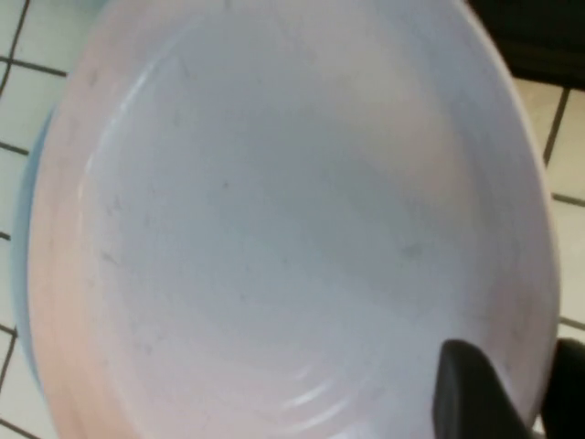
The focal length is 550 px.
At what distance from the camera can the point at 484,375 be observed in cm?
9.7

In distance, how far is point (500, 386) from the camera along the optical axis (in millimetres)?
94

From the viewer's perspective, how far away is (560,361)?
10.7cm

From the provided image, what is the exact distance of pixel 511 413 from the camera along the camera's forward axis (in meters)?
0.086

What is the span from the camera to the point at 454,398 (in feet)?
0.304

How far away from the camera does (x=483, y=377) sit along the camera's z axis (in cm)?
9.6

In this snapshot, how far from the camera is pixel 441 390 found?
0.107 metres

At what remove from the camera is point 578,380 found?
0.101 m

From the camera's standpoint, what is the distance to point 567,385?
105 mm
